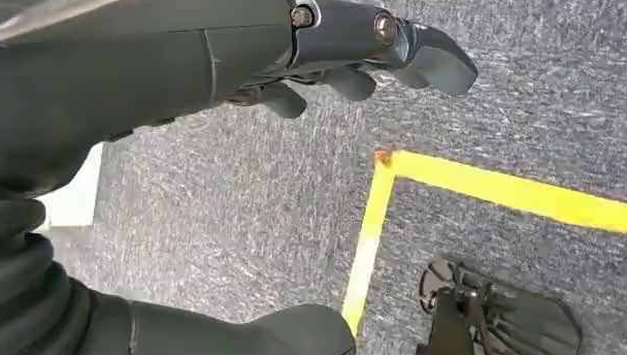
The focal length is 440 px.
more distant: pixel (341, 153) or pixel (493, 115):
Pixel (341, 153)
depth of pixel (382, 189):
742 mm
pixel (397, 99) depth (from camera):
726 mm
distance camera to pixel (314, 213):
855 mm
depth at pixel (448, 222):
652 mm
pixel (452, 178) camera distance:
649 mm
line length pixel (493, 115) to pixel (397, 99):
168 mm
